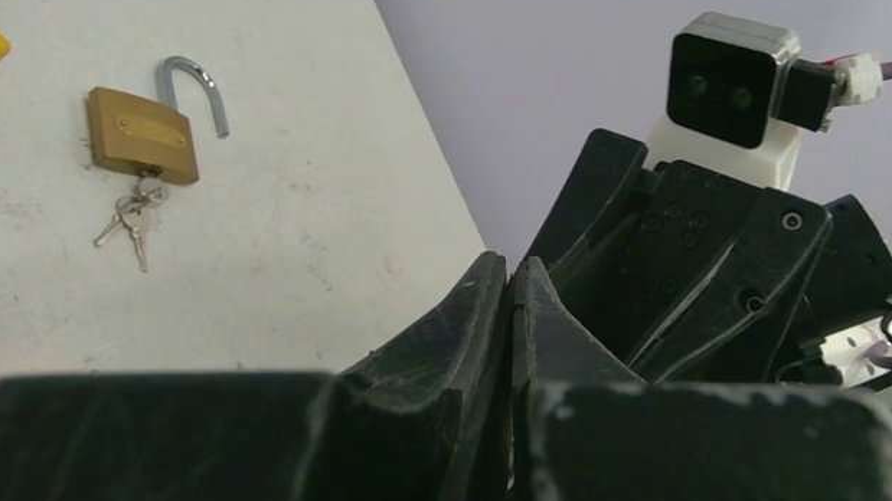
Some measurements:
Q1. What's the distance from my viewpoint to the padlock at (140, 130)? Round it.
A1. 15 inches

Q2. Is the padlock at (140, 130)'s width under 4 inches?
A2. yes

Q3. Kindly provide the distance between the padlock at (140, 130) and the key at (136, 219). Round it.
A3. 2 inches

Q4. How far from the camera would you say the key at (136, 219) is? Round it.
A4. 15 inches

